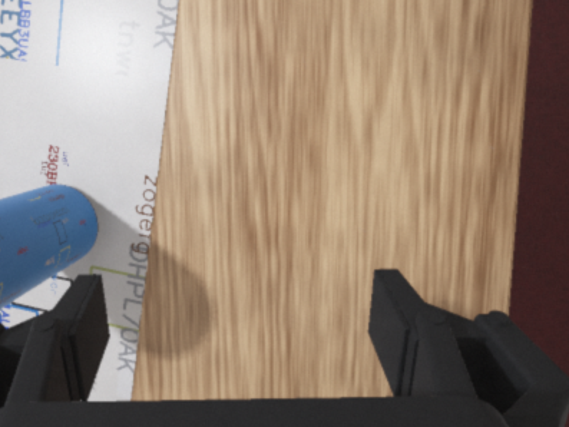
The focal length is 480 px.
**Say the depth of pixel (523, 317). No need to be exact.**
~110 centimeters

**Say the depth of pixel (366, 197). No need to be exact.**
~29 centimeters

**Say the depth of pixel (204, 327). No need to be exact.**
~32 centimeters

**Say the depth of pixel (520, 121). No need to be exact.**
~28 centimeters

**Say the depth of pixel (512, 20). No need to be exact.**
~27 centimeters

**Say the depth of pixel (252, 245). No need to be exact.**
~30 centimeters

